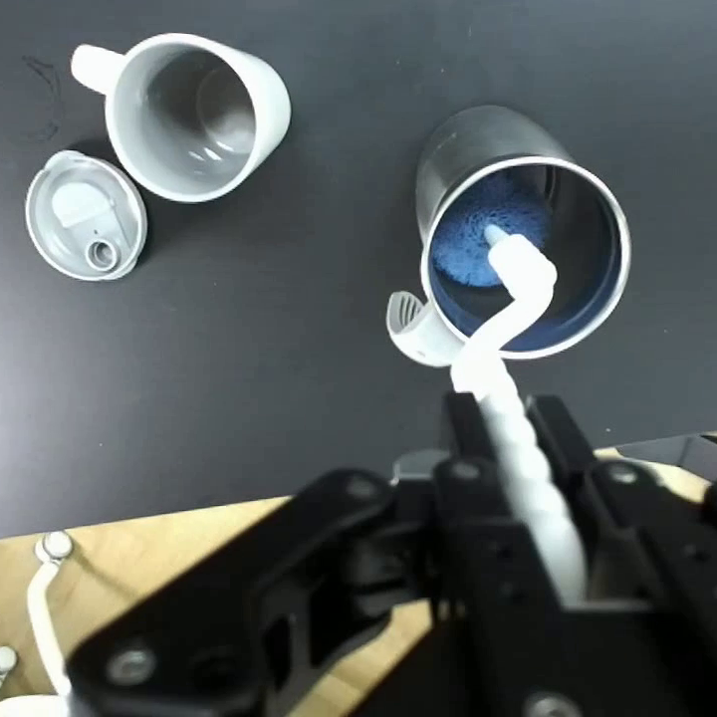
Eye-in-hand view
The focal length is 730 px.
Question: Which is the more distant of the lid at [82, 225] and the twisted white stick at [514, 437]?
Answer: lid

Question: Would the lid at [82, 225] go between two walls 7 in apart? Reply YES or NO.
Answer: YES

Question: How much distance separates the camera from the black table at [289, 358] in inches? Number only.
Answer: 22.8

